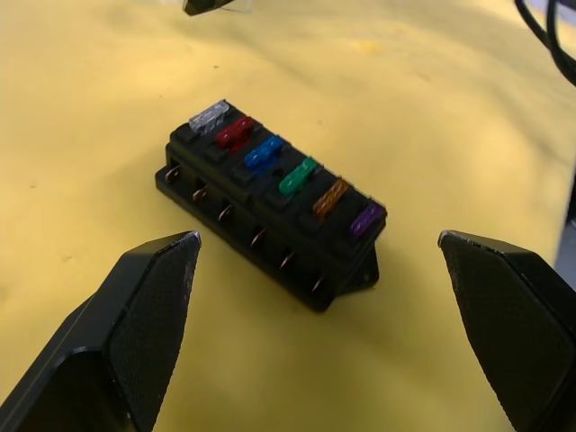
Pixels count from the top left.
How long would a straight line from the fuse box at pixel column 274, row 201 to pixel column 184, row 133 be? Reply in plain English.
About 2.0 inches, straight-line.
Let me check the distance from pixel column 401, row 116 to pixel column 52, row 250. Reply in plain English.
Estimated: 8.3 inches.
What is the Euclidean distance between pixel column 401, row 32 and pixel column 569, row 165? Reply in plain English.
Just about 6.7 inches.
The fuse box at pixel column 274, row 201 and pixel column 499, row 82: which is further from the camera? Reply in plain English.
Pixel column 499, row 82 is the more distant one.
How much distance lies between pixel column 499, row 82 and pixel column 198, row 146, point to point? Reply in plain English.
The distance is about 10.5 inches.
